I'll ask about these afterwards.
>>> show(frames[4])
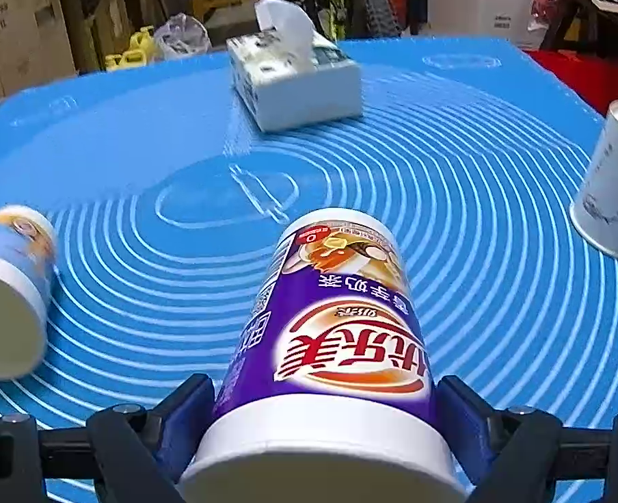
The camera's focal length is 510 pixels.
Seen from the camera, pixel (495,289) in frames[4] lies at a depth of 26.0 centimetres.
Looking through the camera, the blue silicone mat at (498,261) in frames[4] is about 27.6 centimetres away.
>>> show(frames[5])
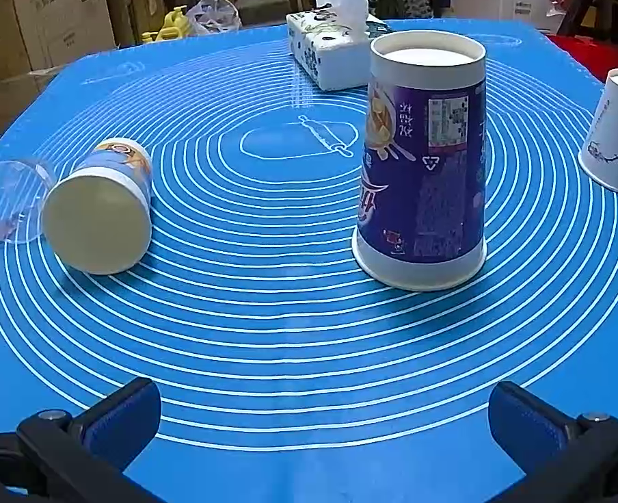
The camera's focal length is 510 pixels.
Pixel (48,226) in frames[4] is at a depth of 28.3 centimetres.
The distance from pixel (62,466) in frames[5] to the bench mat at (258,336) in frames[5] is 19.2 centimetres.
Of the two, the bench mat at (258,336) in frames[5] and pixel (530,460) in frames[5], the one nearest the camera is pixel (530,460) in frames[5].
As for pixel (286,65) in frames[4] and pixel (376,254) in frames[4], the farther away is pixel (286,65) in frames[4].
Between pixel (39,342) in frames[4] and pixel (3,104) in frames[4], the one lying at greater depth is pixel (3,104) in frames[4].
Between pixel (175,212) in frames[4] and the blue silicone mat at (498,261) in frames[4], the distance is 20.9 centimetres.
